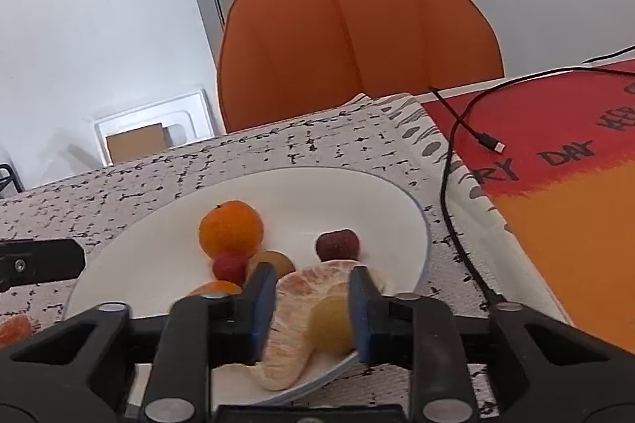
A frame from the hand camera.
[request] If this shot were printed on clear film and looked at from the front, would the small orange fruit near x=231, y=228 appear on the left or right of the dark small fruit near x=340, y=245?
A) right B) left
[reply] B
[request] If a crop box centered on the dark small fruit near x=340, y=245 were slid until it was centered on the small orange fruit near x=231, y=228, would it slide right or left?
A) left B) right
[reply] A
